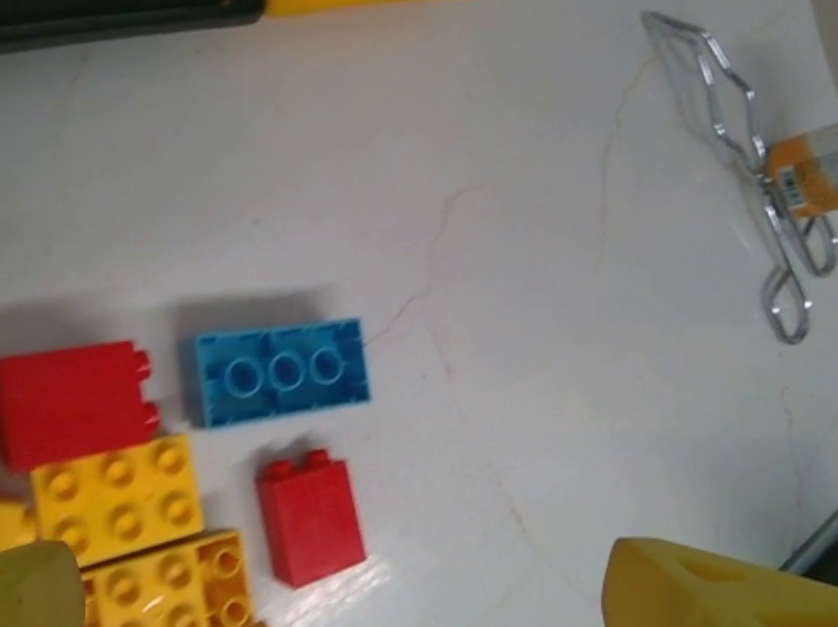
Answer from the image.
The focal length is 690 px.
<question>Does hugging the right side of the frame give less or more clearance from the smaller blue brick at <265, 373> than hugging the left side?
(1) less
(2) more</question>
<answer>2</answer>
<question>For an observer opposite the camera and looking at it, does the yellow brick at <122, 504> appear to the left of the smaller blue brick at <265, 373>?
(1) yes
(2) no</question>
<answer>2</answer>
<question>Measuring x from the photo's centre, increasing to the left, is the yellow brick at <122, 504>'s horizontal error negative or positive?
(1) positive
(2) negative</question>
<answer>1</answer>
